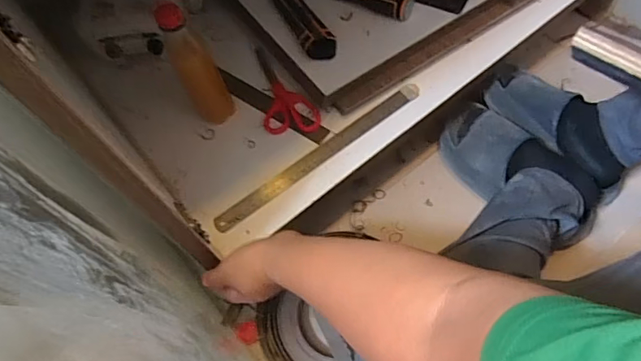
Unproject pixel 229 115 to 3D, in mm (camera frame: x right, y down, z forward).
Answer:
(-129, -93, 717)

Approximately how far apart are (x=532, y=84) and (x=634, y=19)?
0.318 metres

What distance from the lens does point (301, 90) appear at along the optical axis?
694mm

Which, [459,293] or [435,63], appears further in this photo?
[435,63]

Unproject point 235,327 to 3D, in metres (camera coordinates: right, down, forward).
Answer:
(-0.121, 0.215, 0.689)

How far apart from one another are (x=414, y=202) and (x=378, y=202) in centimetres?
5.9

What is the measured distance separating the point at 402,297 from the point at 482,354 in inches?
3.53

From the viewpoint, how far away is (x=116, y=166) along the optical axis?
0.390 meters

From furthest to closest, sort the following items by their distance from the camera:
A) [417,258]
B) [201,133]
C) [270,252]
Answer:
[201,133] > [270,252] > [417,258]

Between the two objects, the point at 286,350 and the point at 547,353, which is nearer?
the point at 547,353

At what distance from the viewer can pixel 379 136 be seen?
65.4 centimetres

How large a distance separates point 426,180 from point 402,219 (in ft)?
0.271

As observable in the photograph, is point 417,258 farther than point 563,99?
No

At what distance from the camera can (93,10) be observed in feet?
2.537

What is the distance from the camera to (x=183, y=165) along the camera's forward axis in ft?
2.237

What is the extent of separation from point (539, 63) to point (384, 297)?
2.480ft

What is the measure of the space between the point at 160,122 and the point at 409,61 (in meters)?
0.380

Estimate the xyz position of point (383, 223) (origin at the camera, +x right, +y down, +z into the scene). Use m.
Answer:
(0.104, 0.071, 0.744)

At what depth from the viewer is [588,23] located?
90.5 cm

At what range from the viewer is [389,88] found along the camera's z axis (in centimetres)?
68.6

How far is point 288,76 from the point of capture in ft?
2.315

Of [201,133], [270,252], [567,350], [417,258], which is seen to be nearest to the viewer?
[567,350]

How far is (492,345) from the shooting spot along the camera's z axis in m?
0.218
